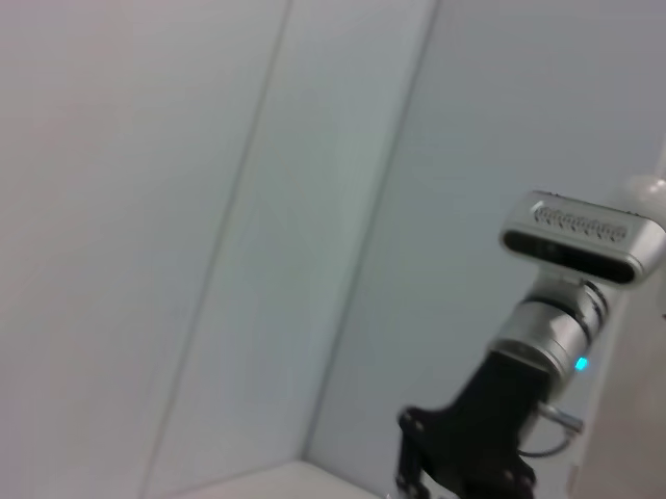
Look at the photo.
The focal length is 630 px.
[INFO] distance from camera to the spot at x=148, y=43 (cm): 53.3
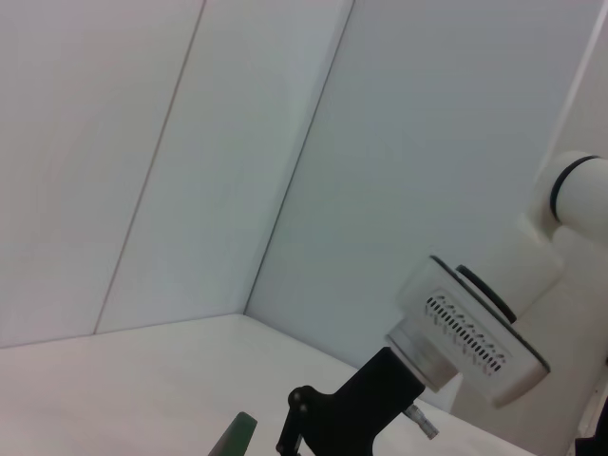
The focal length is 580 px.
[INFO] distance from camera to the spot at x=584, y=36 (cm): 89.3
